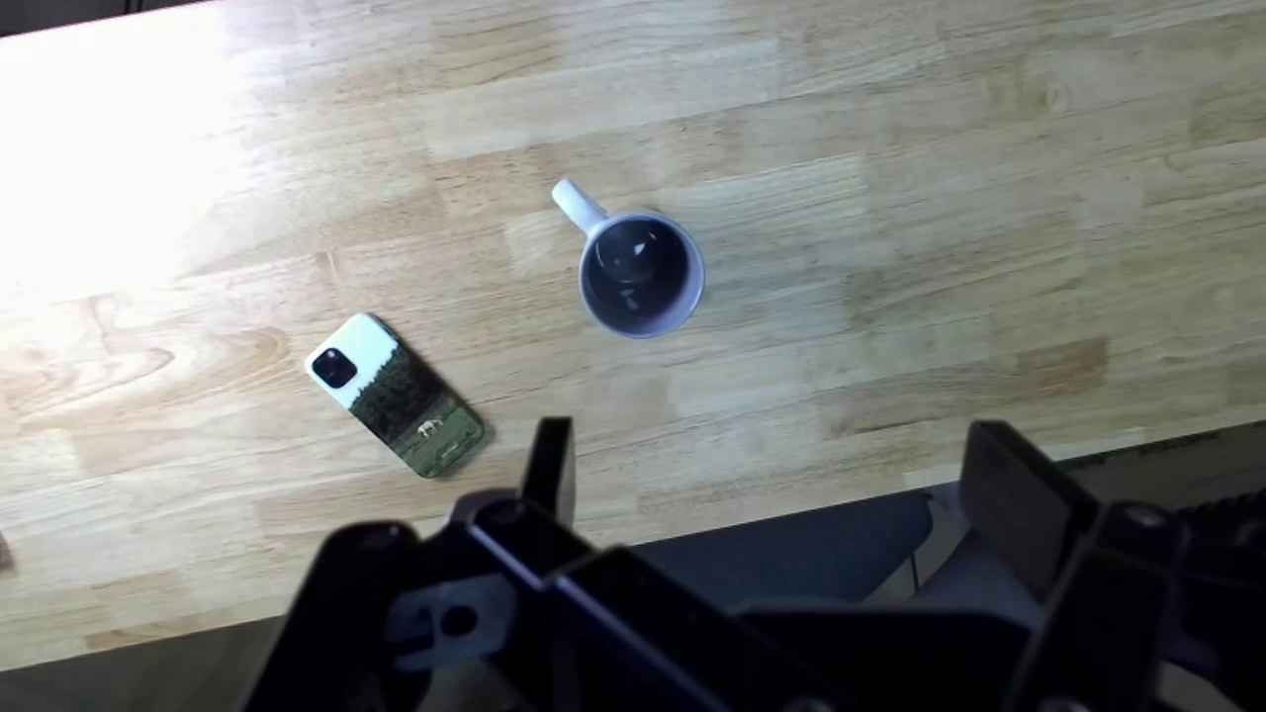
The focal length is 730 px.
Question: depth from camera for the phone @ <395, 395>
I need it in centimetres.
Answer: The phone @ <395, 395> sits about 61.9 cm away.

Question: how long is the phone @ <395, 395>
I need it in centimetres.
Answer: Maybe 15.4 cm.

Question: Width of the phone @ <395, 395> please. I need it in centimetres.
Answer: 7.6 cm wide.

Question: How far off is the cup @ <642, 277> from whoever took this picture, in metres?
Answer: About 0.597 m from the camera.

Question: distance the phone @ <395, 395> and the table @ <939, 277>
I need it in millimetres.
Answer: About 482 mm apart.

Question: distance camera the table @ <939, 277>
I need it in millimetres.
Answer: Approximately 635 mm.

